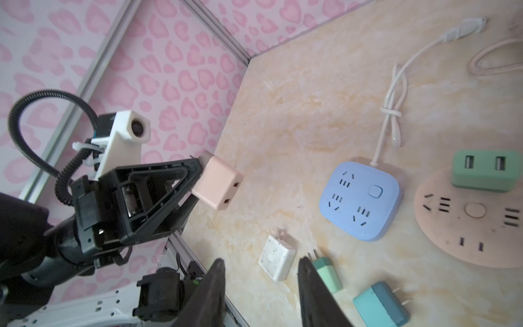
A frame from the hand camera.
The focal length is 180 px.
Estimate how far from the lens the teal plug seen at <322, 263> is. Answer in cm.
approx. 27.9 centimetres
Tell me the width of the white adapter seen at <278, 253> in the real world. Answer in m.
approx. 0.056 metres
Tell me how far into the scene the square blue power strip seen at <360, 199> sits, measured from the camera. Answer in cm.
approx. 26.8 centimetres
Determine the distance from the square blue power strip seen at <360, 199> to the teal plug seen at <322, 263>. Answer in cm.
approx. 10.8 centimetres
